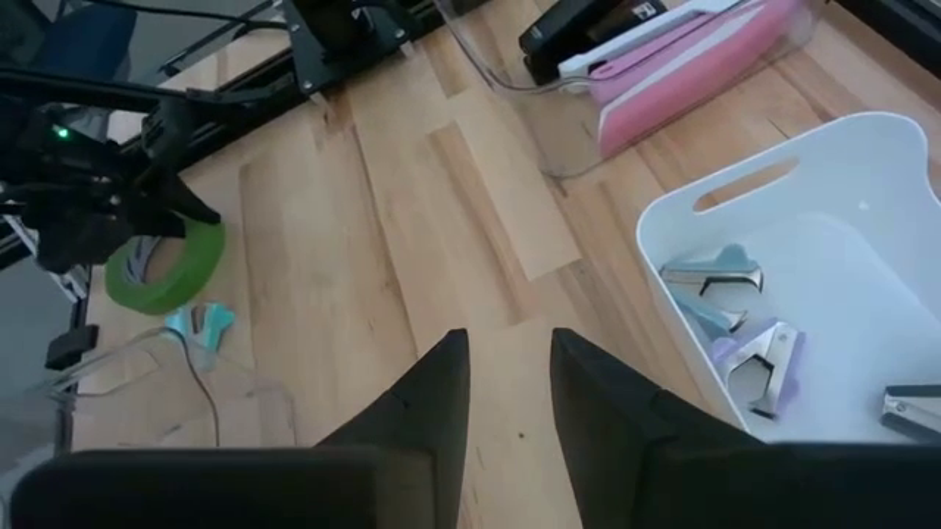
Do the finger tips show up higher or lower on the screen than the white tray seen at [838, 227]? Lower
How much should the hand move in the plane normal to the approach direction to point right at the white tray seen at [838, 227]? 0.214 metres right; 0.021 metres down
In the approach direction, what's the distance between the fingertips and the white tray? Around 0.180 metres
